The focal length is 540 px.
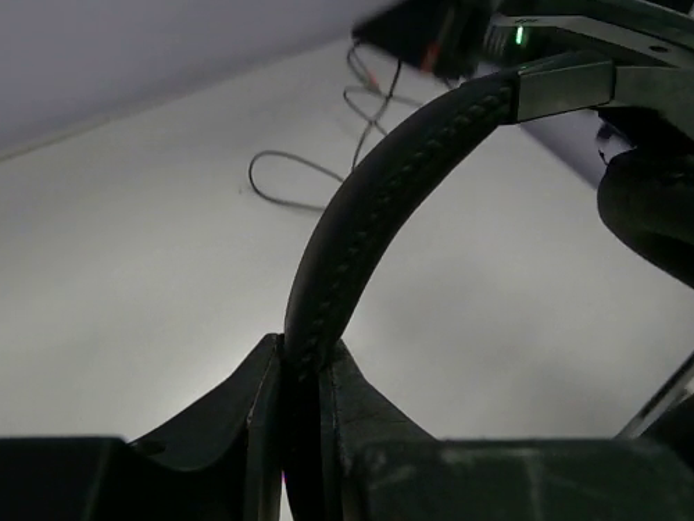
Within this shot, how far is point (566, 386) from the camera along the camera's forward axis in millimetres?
614

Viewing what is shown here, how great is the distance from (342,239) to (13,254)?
596mm

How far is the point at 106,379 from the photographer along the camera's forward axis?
1.721ft

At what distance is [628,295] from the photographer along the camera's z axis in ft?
2.32

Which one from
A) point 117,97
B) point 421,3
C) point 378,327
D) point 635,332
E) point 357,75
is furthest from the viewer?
point 357,75

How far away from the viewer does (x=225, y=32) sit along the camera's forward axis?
0.78 m

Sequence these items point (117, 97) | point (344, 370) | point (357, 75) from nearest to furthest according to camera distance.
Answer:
point (344, 370) < point (117, 97) < point (357, 75)

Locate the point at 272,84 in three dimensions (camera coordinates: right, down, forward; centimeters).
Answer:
(-11.1, -26.2, 81.7)

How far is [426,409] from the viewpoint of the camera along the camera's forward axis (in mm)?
568

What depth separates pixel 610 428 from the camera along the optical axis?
59.3cm

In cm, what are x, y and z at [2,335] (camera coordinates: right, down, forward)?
(-35.1, 7.6, 53.0)

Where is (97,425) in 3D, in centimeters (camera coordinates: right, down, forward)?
(-23.7, 15.7, 49.8)

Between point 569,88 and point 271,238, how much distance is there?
0.55 metres

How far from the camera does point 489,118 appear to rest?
122 mm

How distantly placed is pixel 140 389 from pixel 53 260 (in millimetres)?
188

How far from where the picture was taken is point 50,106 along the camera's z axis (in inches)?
26.91

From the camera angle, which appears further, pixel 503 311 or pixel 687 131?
pixel 503 311

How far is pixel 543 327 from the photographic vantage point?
655mm

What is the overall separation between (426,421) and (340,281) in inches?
18.90

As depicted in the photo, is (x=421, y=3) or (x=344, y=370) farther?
(x=421, y=3)

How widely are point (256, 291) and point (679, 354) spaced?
51.7 cm

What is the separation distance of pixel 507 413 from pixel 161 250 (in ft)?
1.40

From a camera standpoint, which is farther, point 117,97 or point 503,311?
point 117,97
